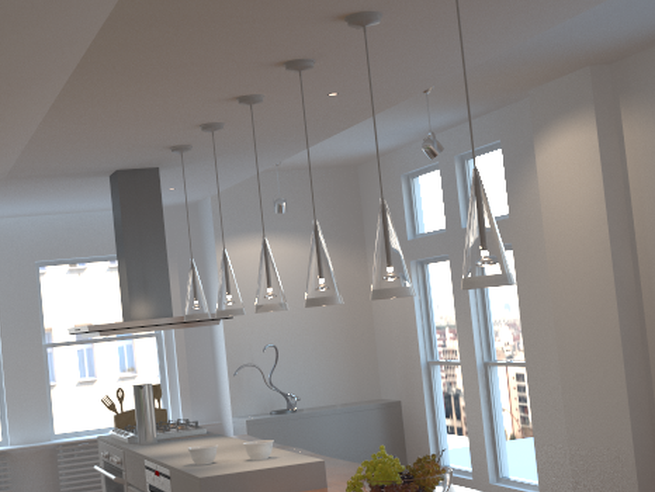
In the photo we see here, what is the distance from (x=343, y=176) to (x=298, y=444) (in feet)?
7.58

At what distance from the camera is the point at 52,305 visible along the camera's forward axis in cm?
1033

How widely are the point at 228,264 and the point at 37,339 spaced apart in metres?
4.27

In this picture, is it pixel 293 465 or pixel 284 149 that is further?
pixel 284 149

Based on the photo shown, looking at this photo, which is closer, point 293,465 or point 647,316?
point 293,465

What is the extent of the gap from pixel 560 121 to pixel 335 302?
9.19 ft

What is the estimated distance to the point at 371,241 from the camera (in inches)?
411

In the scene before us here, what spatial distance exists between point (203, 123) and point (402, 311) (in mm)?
3987

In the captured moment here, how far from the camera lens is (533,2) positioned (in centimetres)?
443

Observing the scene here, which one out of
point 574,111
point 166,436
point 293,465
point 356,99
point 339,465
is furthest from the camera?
point 166,436

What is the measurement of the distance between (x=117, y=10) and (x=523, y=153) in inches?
174

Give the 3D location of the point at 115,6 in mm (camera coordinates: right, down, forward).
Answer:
(-660, -748, 3865)

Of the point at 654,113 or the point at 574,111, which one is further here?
the point at 574,111

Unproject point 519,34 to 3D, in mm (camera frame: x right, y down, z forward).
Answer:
(757, -836, 4959)

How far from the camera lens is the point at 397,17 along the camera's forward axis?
4440mm

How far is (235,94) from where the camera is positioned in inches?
221

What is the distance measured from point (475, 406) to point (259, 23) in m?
5.09

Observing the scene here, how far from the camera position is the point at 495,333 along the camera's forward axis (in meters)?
8.72

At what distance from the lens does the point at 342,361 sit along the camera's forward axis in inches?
410

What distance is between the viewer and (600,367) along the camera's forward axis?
7024 millimetres

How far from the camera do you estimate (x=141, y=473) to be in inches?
271

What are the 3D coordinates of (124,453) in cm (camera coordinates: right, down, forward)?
(-121, 123, 736)

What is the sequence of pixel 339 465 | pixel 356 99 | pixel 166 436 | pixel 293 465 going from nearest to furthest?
pixel 293 465 → pixel 356 99 → pixel 339 465 → pixel 166 436
